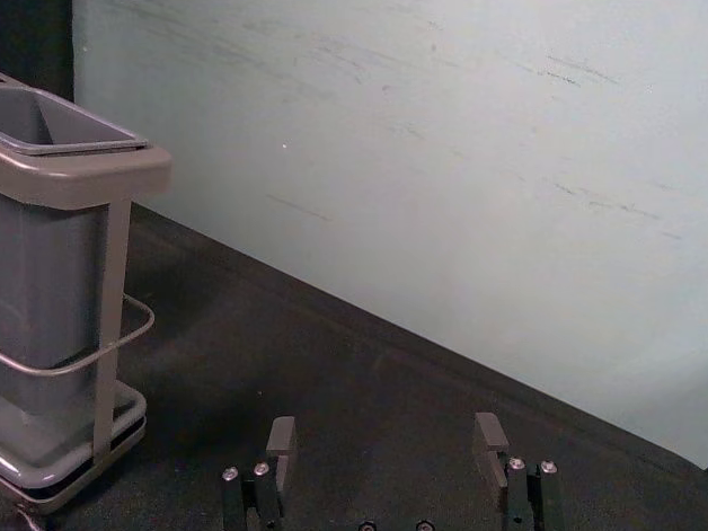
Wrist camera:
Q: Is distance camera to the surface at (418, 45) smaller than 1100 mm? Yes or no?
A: Yes.
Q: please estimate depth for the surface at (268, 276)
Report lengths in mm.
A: 428 mm.
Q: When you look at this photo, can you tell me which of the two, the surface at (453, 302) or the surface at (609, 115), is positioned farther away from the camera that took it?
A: The surface at (453, 302).
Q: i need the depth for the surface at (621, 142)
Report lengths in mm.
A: 576 mm.
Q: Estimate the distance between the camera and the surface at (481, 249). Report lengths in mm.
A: 683 mm.
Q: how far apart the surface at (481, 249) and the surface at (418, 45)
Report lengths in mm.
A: 309 mm.
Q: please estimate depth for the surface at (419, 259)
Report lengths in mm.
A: 721 mm.
